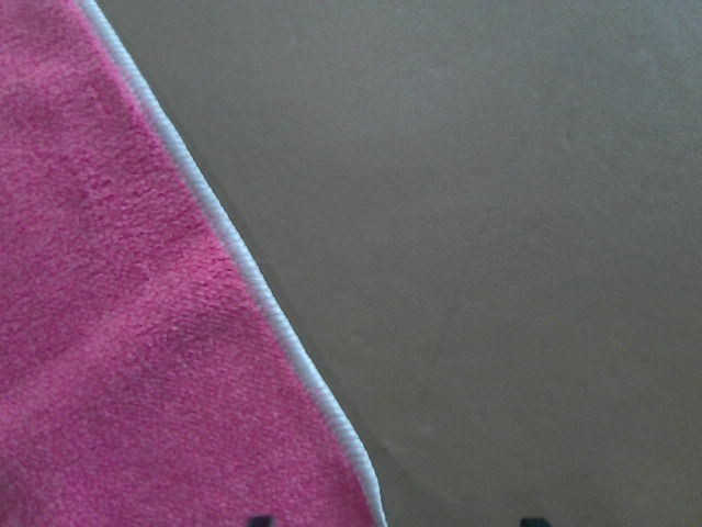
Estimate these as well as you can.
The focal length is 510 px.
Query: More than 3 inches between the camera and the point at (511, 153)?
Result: yes
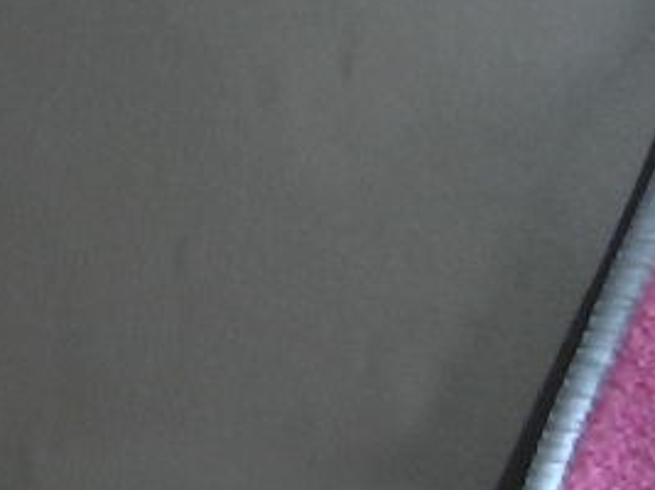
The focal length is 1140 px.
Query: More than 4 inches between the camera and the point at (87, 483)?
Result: yes
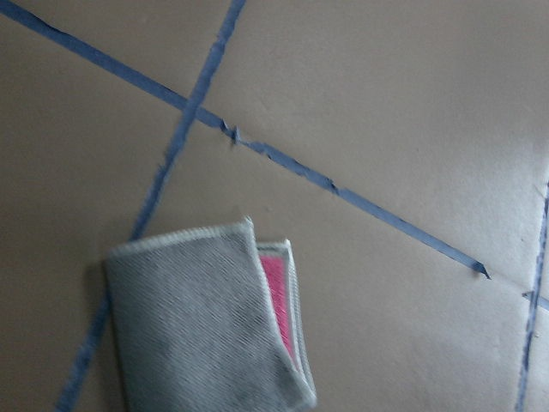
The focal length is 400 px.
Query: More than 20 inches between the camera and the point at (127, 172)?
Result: no
